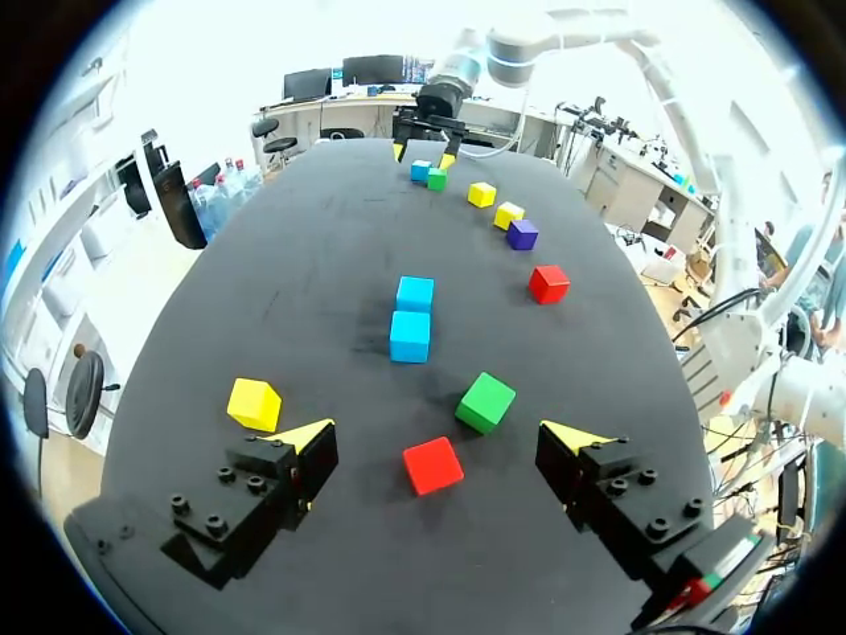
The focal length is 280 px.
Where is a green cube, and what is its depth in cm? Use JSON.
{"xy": [489, 397], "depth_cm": 18.6}
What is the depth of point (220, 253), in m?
0.30
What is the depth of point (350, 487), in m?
0.16
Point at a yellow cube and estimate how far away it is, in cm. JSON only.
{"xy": [254, 406], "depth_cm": 16.0}
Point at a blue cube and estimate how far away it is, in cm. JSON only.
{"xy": [410, 327], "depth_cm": 21.7}
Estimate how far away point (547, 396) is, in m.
0.22
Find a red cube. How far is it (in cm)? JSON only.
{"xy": [432, 466], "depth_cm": 15.3}
